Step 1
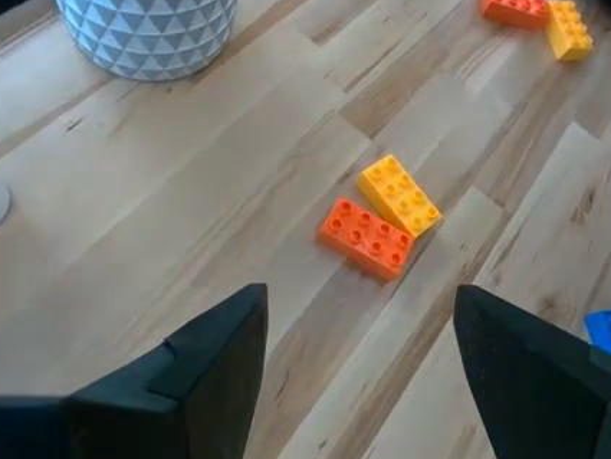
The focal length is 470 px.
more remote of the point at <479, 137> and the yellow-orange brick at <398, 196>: The point at <479, 137>.
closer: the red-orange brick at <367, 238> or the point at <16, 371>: The point at <16, 371>.
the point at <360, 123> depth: 39.0cm.
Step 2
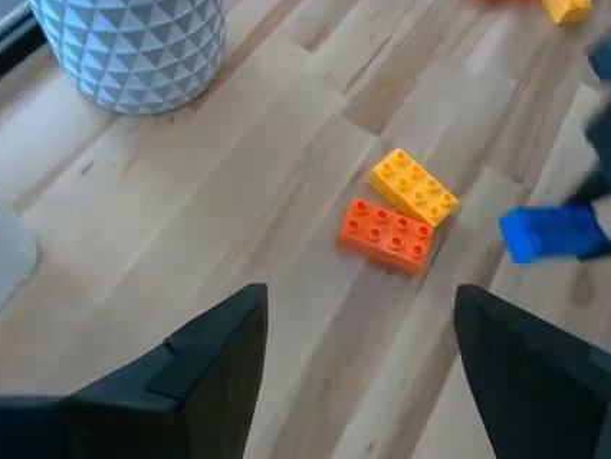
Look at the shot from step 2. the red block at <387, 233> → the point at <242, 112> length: 15.6cm.
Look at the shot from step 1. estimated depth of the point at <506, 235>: 37.8cm.
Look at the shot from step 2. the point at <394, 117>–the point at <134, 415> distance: 37.6cm.
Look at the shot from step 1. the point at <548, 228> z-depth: 39.0cm.
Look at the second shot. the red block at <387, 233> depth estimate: 32.8cm.
